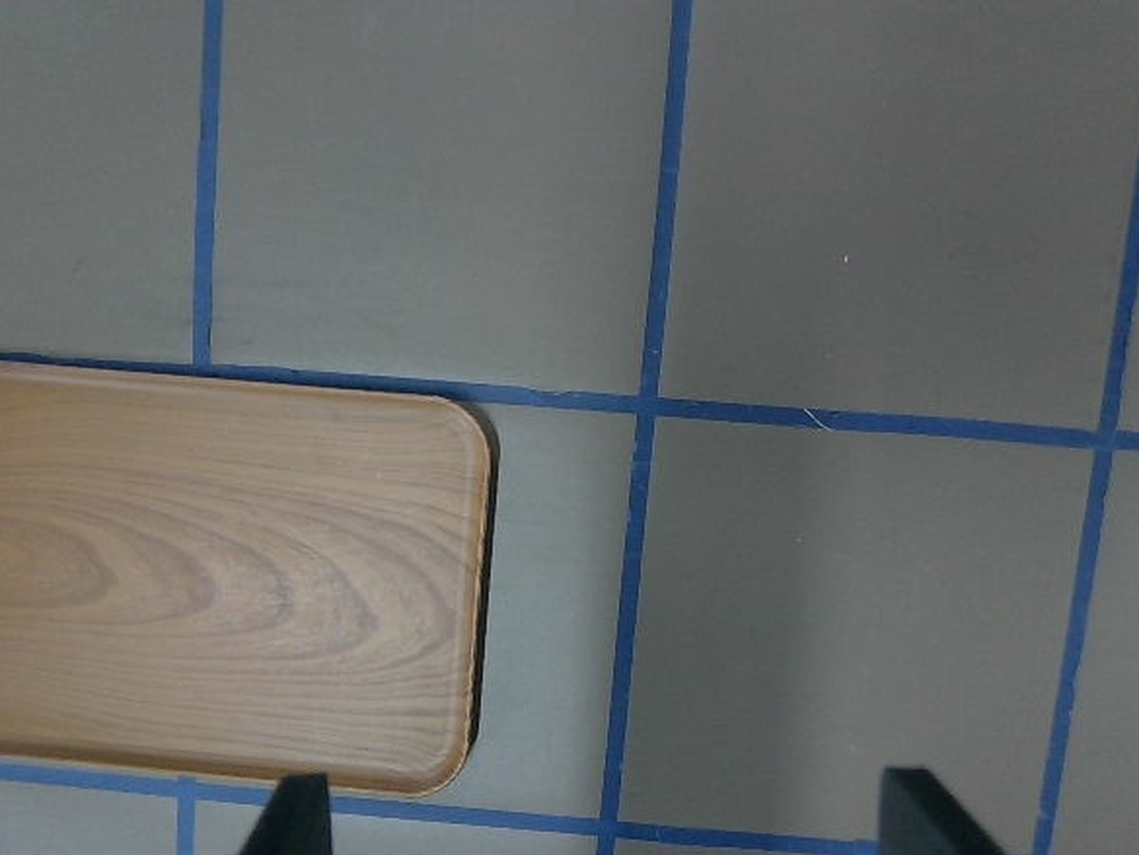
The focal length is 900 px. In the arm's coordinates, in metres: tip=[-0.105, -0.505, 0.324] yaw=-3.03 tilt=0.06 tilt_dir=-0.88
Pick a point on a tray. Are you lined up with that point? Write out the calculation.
Tray: pixel (203, 575)
Going straight down, the gripper lands at: (576, 536)
Gap right in the image ≈ -0.208 m
Gap up in the image ≈ -0.018 m
Image right, in the arm's axes = (cos(yaw), sin(yaw)) = (cos(-3.03), sin(-3.03)) = (-0.994, -0.111)
Image up, in the arm's axes = (-sin(yaw), cos(yaw)) = (0.111, -0.994)
Move = gap right · image right + gap up · image up = -0.208 · (-0.994, -0.111) + (-0.018) · (0.111, -0.994) = (0.205, 0.041) m
Target = tip + move = (-0.105, -0.505) + (0.205, 0.041) = (0.100, -0.464) m
Distance to move = √(0.205² + 0.041²) = 0.209 m
Lined up (within 0.02 m)? 0.209 ≥ 0.02, so no
